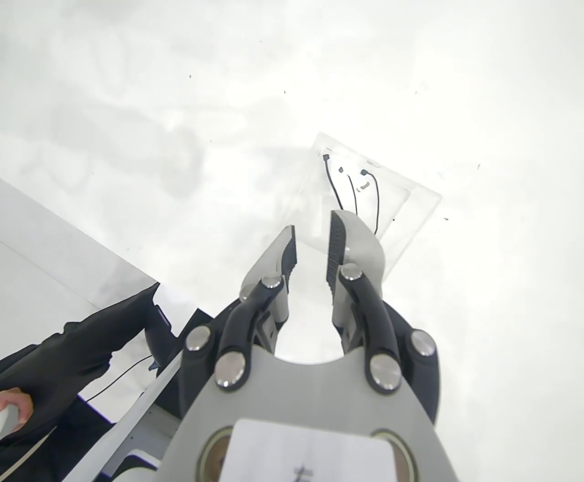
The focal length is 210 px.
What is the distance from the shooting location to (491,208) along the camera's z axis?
0.171m

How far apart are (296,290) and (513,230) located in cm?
20.0

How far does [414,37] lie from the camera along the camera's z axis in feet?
0.479

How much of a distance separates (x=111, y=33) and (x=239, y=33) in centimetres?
10.6

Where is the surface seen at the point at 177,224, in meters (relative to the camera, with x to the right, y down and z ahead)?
(-0.130, -0.001, 0.199)

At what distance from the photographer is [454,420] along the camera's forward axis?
0.231 meters

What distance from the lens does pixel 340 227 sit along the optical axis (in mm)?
108

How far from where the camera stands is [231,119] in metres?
0.171

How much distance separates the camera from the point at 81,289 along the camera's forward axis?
108.2 cm

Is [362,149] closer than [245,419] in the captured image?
No

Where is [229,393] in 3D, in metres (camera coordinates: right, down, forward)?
(-0.022, 0.045, 0.055)

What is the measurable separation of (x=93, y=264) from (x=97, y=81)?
1.297 meters

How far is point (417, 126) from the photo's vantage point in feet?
0.525

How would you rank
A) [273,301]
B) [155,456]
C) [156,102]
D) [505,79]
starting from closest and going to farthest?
[273,301], [505,79], [156,102], [155,456]

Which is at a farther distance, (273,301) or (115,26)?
(115,26)

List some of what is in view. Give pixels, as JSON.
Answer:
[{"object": "clear tray", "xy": [410, 201]}]

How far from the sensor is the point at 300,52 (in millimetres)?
154

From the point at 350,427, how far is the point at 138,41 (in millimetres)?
269
